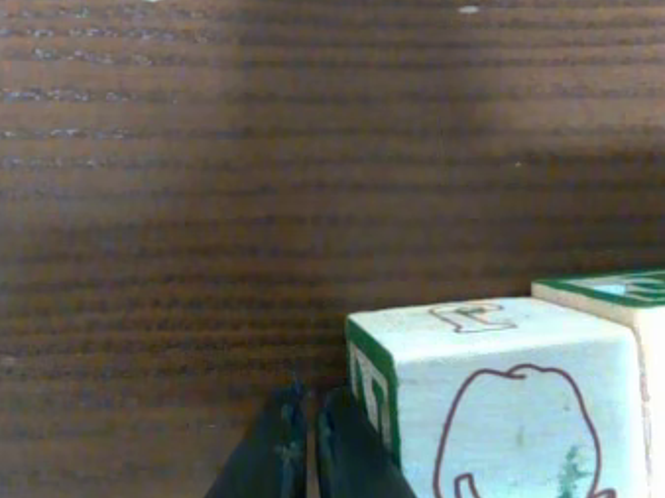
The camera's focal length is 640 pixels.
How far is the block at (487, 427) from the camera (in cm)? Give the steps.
True span ≈ 3.3 cm
Opposite edges: (379, 433), (641, 420)
Span in pixels = √((641 − 379)² + (433 − 420)²) = 262 px
Distance = focal length × true span / span in pixels = 640 × 3.3 / 262 = 8.1 cm
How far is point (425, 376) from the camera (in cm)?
7.6
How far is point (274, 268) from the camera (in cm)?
9.9
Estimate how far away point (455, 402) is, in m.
0.076
